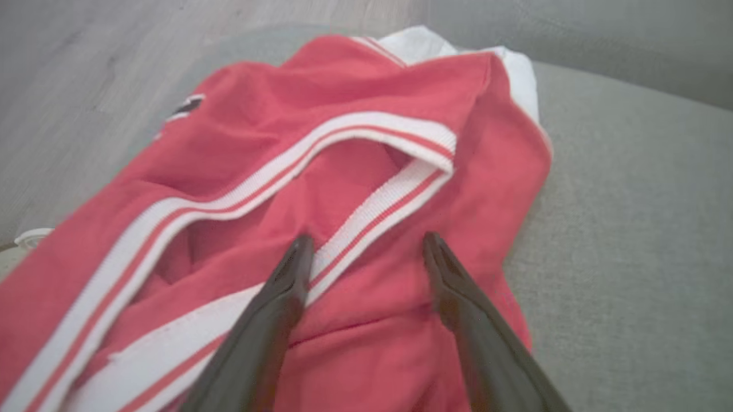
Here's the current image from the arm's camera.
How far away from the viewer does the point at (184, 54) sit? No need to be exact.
66 centimeters
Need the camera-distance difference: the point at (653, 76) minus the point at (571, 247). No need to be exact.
18 centimeters
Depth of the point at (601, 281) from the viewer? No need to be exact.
11 centimeters
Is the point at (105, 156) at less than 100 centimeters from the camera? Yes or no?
yes
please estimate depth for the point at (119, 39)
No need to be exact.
67 centimeters
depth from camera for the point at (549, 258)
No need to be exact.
11 centimeters
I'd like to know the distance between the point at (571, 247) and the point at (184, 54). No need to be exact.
86 centimeters
